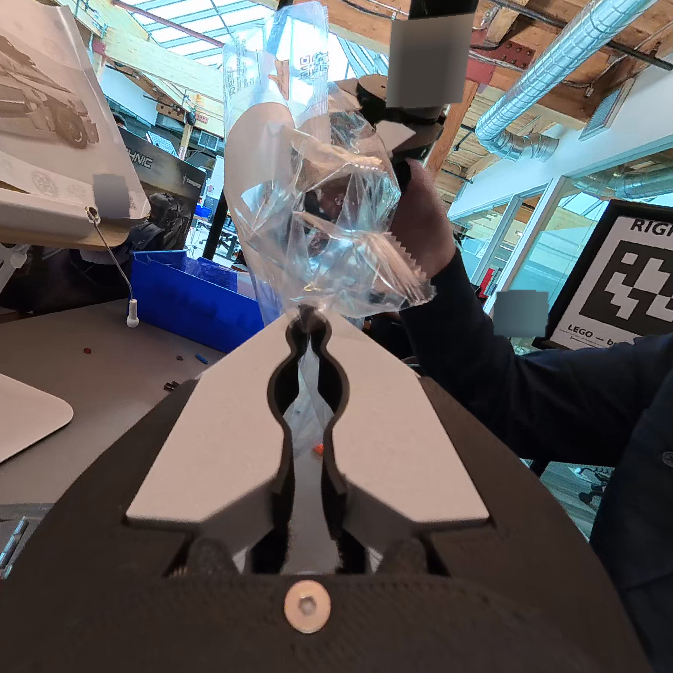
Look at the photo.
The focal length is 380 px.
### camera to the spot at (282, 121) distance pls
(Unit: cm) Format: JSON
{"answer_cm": 13.9}

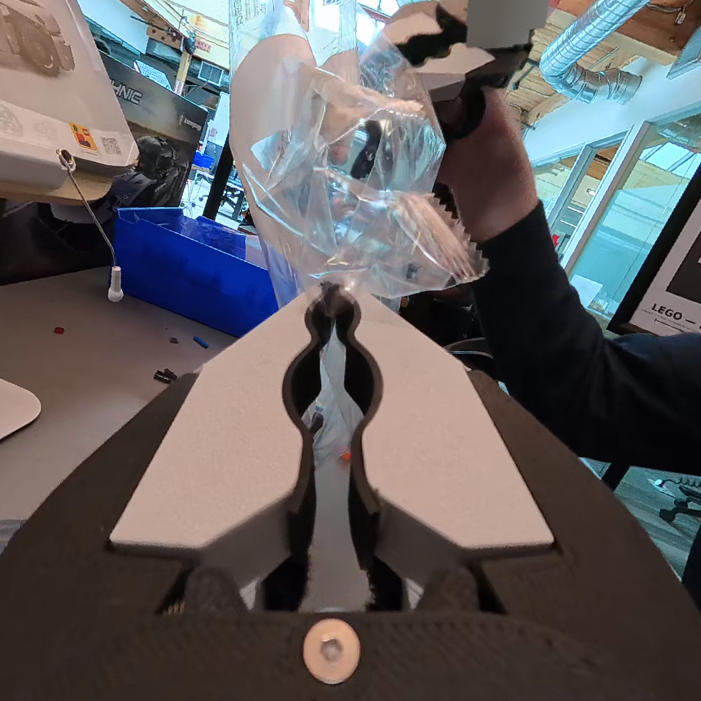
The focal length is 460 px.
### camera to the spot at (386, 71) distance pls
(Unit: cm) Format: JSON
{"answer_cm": 13.8}

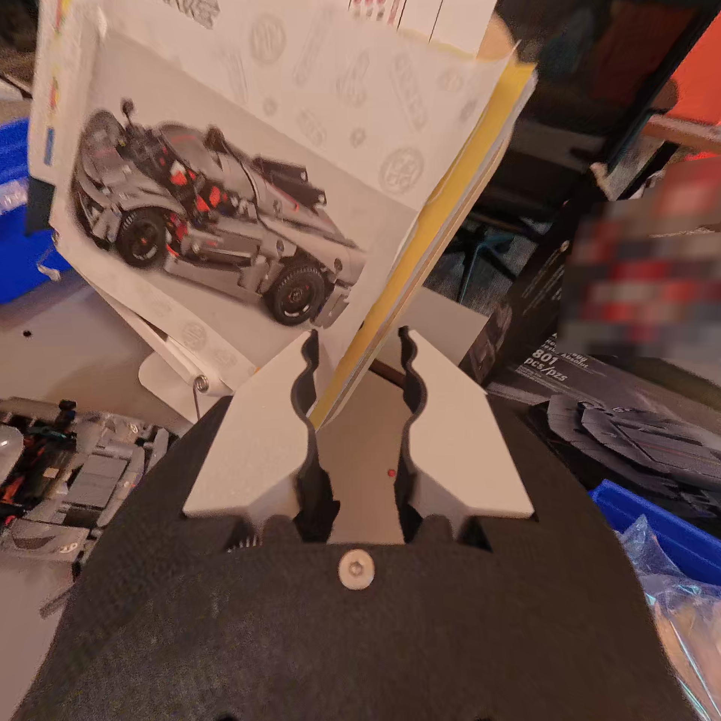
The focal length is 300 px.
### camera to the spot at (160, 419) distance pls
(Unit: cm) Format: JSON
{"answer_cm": 35.3}

